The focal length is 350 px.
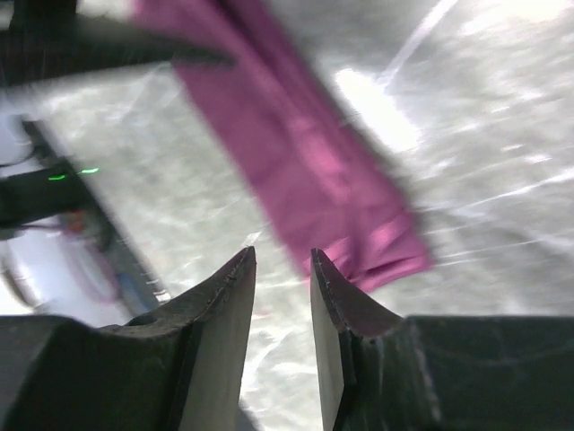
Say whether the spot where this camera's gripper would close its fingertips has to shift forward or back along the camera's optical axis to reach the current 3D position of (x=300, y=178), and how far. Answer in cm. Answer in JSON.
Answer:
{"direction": "forward", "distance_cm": 7.0}

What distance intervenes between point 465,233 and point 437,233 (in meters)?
0.015

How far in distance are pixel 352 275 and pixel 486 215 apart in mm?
79

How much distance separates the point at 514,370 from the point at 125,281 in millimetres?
501

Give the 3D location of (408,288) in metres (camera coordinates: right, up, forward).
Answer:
(0.070, -0.046, 0.215)

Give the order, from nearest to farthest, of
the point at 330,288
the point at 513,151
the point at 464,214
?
1. the point at 330,288
2. the point at 513,151
3. the point at 464,214

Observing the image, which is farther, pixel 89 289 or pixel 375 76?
pixel 89 289

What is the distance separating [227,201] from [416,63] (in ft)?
0.584

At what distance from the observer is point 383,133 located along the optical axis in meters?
0.194

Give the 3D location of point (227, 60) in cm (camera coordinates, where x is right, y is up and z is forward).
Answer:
(-3.4, 7.8, 18.0)

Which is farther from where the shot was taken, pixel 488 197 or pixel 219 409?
pixel 488 197

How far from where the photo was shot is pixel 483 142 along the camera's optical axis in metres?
0.166

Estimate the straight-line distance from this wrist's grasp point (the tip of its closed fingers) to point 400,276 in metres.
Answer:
0.082

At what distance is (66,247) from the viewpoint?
561mm

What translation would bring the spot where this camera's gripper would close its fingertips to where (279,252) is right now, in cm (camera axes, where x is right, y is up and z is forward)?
(-0.6, -1.2, 12.4)

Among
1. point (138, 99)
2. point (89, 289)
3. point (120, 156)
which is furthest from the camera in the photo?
point (89, 289)

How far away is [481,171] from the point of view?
17.1cm

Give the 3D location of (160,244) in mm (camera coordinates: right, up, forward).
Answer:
(-146, -34, 384)

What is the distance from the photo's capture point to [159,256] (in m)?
0.393

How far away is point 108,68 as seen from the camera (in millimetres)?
138

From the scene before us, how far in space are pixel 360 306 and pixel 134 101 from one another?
1.050 feet

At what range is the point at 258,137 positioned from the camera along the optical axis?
0.230m

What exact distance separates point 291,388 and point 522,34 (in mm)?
309

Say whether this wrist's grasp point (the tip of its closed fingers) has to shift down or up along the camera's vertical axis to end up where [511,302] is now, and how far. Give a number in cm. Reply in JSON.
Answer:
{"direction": "down", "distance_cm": 2.7}

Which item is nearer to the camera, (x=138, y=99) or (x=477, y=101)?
(x=477, y=101)

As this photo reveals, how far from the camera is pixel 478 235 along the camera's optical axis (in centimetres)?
18.1

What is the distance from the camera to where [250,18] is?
21.2 cm
